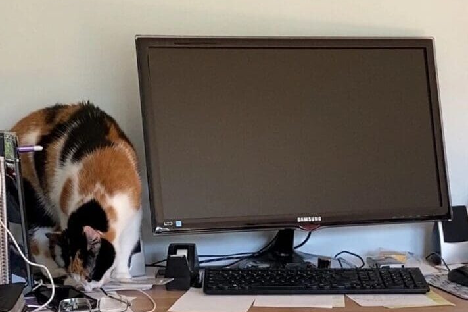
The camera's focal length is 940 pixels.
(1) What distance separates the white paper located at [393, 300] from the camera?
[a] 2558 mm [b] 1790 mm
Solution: b
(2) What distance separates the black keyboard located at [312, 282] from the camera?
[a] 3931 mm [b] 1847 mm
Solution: b
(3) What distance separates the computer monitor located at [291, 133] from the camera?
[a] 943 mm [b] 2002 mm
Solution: b
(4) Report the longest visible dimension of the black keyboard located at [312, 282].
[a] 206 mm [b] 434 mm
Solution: b
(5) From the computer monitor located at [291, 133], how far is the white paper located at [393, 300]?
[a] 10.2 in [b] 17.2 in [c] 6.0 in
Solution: b
